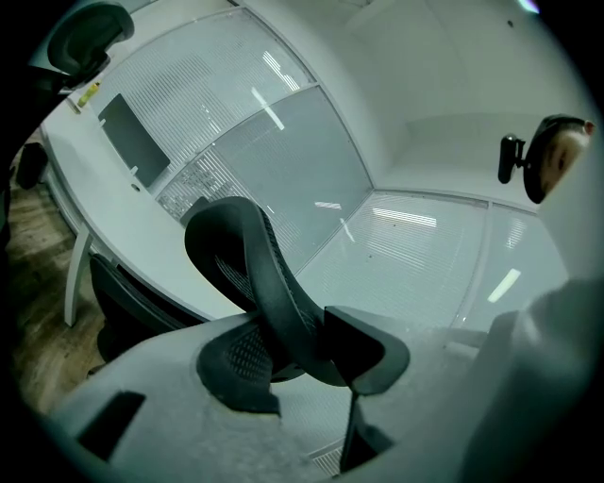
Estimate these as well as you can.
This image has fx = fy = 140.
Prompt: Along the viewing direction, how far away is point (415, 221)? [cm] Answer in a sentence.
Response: Measured from the camera, point (415, 221) is 99.0 cm away.

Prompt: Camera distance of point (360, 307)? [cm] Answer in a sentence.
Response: Point (360, 307) lies at roughly 82.9 cm from the camera.

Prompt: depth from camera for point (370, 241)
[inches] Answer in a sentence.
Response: The distance from the camera to point (370, 241) is 44.9 in.

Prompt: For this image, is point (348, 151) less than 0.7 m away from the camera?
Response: no

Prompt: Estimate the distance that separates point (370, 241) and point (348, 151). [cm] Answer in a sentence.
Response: The Euclidean distance from point (370, 241) to point (348, 151) measures 93.3 cm.

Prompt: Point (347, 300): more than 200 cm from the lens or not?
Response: no

